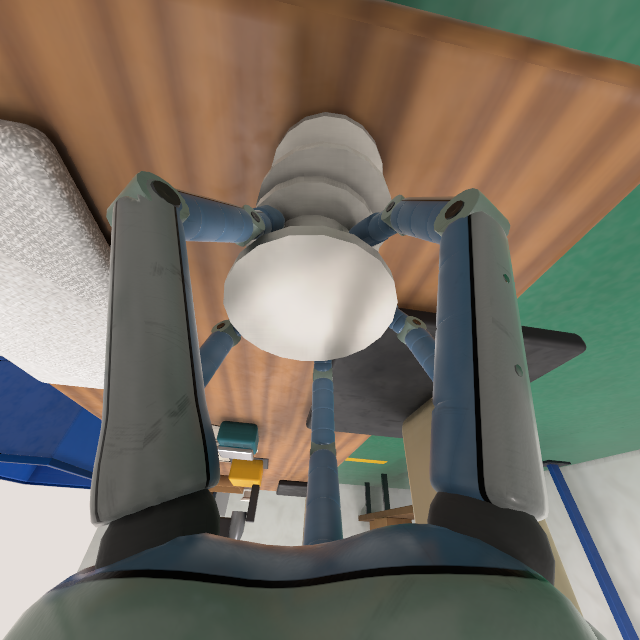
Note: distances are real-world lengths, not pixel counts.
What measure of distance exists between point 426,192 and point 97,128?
0.26m

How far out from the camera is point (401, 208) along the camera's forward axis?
0.10m

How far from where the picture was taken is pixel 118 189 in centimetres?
23.6

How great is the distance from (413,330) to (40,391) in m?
2.25

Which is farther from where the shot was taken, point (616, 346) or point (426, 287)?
point (616, 346)

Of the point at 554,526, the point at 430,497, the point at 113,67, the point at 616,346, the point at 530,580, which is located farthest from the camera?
the point at 554,526

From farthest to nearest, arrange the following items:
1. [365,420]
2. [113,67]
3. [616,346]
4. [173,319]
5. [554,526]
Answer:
1. [554,526]
2. [616,346]
3. [365,420]
4. [113,67]
5. [173,319]

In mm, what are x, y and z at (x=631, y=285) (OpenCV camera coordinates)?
(1487, -165, 1262)

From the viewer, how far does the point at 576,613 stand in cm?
2.4

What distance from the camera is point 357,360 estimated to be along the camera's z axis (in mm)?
384

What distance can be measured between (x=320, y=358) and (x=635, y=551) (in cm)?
538.9

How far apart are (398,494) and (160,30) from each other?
7.74 meters

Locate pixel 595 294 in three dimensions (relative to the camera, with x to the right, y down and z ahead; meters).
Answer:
(1.372, -0.127, 1.316)

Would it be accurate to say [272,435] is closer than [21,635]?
No

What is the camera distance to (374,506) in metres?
6.05

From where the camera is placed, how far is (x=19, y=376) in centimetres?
159.6

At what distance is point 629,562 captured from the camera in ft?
10.21

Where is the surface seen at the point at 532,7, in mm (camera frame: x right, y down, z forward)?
(507, -746, 631)

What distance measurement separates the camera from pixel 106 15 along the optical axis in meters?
0.16

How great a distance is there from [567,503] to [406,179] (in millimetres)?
5229

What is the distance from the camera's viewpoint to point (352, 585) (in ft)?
0.08

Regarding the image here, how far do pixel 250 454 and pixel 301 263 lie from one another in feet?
2.34

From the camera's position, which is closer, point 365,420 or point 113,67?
point 113,67
